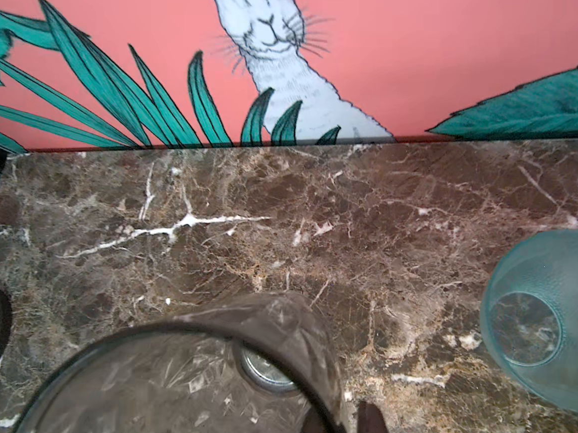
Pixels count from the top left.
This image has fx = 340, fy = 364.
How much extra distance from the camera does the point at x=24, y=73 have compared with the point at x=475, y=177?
10.7 centimeters
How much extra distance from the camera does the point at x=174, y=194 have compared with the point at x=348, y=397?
15.0 centimeters
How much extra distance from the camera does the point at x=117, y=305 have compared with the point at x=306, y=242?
7.2 centimeters
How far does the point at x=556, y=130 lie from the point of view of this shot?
28.2 centimeters
